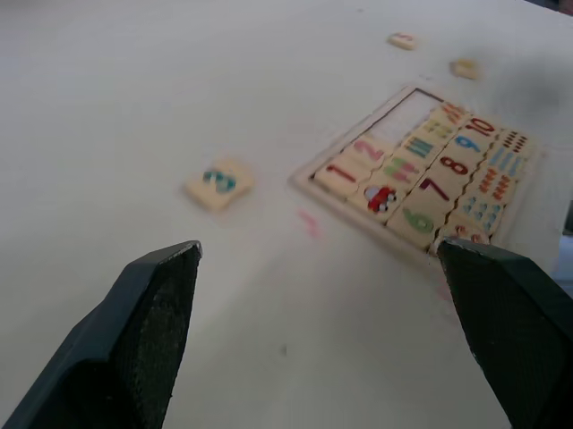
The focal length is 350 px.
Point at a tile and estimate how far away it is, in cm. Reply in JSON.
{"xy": [341, 174], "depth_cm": 23.5}
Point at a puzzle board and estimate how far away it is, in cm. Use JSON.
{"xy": [426, 172], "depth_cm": 25.0}
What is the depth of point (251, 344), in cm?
15.4
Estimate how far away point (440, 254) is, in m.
0.101
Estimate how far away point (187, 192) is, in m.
0.205
